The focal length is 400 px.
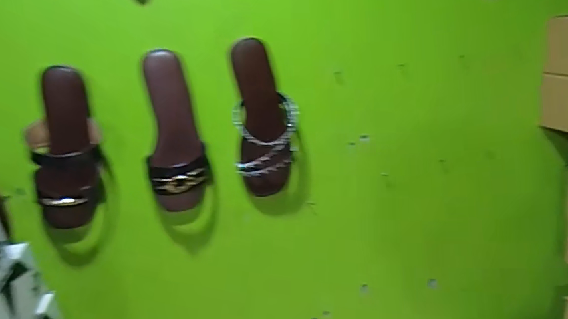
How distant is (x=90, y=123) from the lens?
0.578 metres

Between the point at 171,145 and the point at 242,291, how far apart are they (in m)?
0.485

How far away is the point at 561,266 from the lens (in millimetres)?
880

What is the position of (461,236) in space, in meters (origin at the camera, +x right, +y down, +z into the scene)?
(0.369, 0.160, 0.827)

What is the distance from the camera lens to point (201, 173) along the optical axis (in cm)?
59.7

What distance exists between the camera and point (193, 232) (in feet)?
2.255

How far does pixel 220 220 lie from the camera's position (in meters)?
0.681

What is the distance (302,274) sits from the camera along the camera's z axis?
100.2cm

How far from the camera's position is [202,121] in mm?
616

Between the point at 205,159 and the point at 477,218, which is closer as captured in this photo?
the point at 205,159

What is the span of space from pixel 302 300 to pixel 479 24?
71.2 cm

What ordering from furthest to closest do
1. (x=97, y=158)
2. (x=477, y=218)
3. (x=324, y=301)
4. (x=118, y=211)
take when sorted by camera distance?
(x=324, y=301) → (x=477, y=218) → (x=118, y=211) → (x=97, y=158)

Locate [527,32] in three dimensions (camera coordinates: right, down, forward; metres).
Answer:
(0.426, -0.223, 0.697)

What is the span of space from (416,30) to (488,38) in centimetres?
13.8

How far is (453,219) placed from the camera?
2.635ft

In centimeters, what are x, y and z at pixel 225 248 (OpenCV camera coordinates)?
(-13.5, 20.7, 91.9)

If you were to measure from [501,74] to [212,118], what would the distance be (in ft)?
1.695

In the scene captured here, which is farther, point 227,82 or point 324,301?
point 324,301

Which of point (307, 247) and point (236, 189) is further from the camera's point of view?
point (307, 247)

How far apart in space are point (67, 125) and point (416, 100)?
556 millimetres

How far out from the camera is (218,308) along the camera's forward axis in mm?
909

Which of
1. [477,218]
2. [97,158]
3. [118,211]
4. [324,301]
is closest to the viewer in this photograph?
[97,158]

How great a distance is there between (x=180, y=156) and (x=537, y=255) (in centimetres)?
78.3
